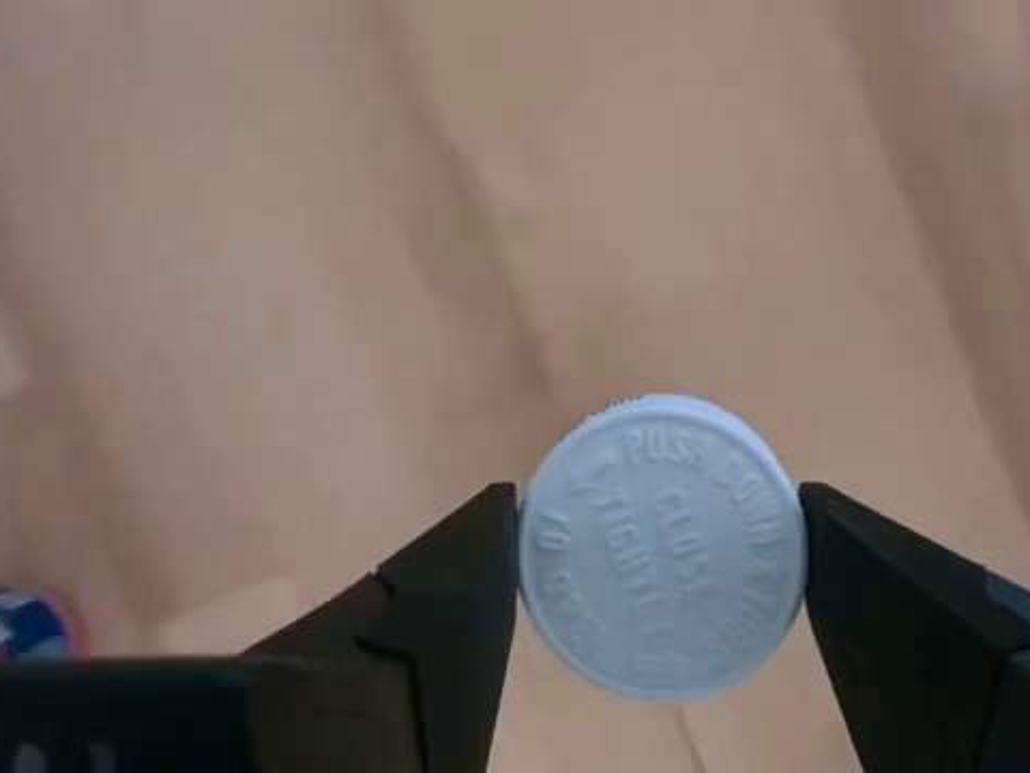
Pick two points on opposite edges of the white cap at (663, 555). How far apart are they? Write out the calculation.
Real span: about 4.6 cm
Edges: (663, 396), (663, 701)
Span in the image = 701 - 396 = 305 px
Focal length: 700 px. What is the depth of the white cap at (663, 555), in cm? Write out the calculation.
Depth = focal length * real span / span in the image = 700 * 4.6 / 305 = 10.6 cm
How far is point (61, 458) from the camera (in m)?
0.203
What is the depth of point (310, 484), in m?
0.202
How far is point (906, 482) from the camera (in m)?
0.199
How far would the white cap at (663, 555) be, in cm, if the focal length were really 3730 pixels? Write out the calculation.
Depth = focal length * real span / span in the image = 3730 * 4.6 / 305 = 56.3 cm
